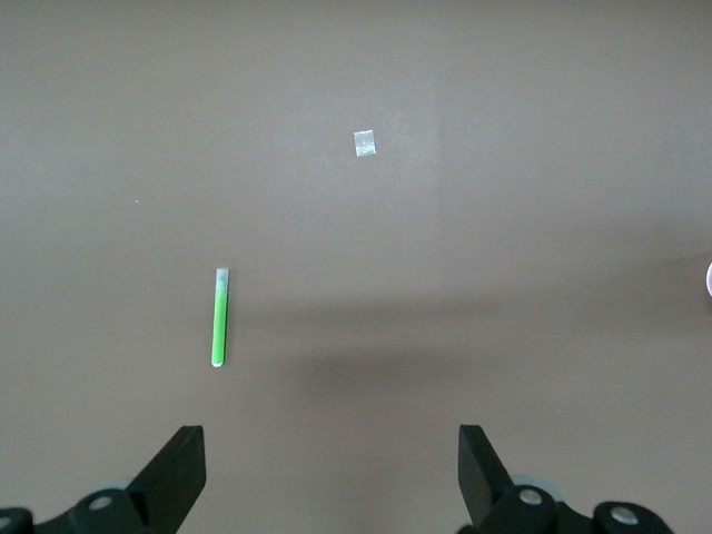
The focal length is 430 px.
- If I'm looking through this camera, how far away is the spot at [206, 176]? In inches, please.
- approx. 21.5 inches
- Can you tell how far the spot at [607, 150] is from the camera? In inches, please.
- approx. 20.6 inches
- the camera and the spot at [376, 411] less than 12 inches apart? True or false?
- false
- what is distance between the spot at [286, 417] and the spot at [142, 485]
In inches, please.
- approx. 19.7 inches
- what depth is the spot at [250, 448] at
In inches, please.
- approx. 23.7 inches
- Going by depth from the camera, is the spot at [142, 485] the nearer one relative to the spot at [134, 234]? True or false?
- true
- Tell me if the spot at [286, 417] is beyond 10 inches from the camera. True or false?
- true
